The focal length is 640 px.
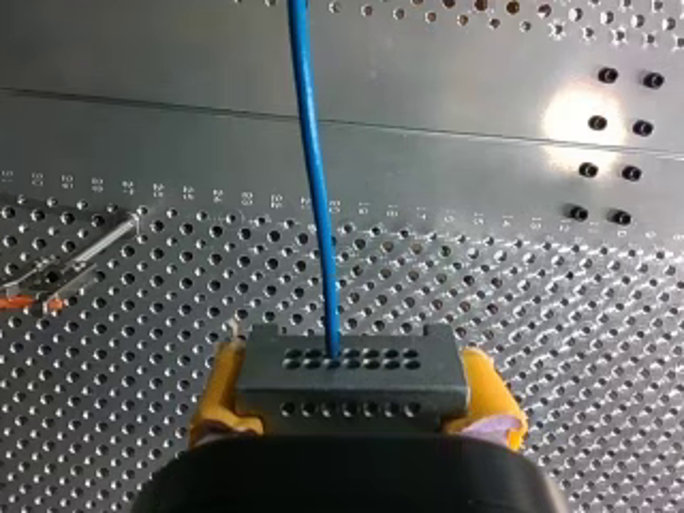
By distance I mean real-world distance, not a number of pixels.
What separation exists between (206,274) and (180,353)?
65 mm

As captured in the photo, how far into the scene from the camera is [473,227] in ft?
1.464

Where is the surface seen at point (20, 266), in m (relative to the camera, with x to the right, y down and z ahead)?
(-0.224, 0.007, 0.450)

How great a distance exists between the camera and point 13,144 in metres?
0.428

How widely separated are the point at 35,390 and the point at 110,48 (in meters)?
0.254

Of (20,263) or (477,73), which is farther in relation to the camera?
(20,263)

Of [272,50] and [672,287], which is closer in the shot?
[272,50]

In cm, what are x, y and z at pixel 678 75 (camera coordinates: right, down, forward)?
(21.7, -11.6, 41.9)

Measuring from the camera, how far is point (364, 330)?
46.8 centimetres

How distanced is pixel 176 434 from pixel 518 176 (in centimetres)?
31.5

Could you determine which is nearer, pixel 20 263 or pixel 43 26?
pixel 43 26

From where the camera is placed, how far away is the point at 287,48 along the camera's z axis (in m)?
0.412

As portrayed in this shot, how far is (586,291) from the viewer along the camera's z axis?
0.460 m

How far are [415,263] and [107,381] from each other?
0.242 metres

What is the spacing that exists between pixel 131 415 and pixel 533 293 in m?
0.311

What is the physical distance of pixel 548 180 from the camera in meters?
0.437

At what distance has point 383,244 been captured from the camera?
452 mm

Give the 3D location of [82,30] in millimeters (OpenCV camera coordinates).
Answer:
(-162, -141, 409)

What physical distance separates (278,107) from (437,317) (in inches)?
7.24

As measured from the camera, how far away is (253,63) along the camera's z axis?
415 mm

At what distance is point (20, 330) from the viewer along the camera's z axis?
46.4 centimetres
